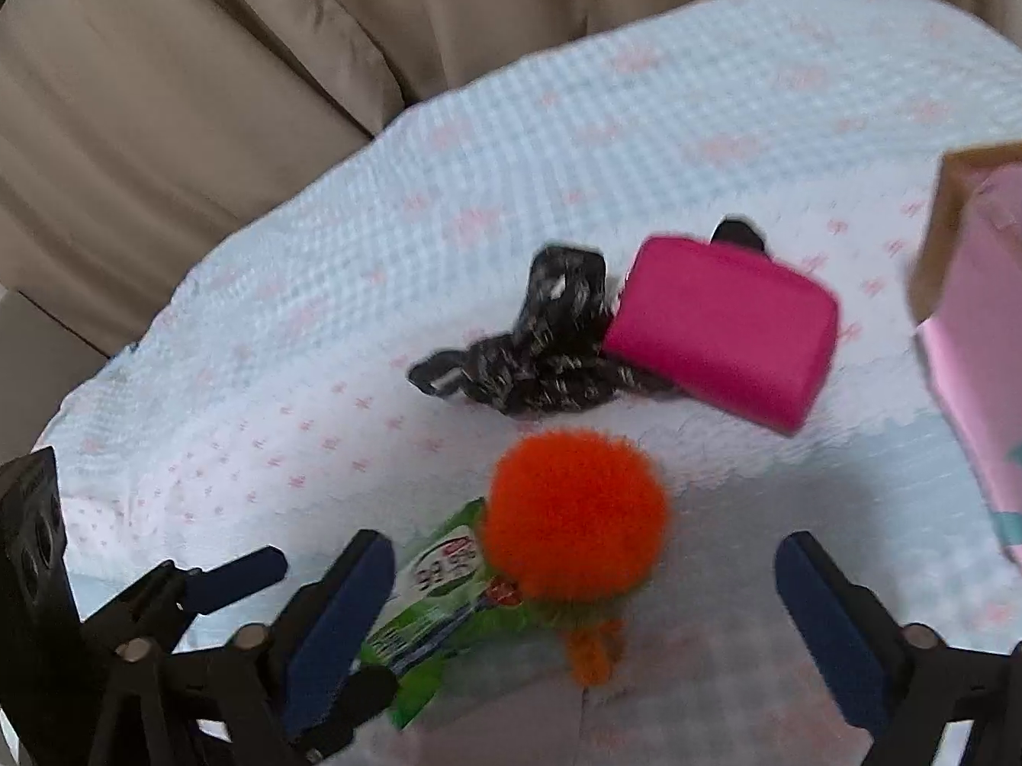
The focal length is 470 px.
Would the pink pouch have to move rightward in the picture to reach its centre?
No

Which vertical line of a 3x3 composition grid lies farther from the pink pouch: right or left?
Left

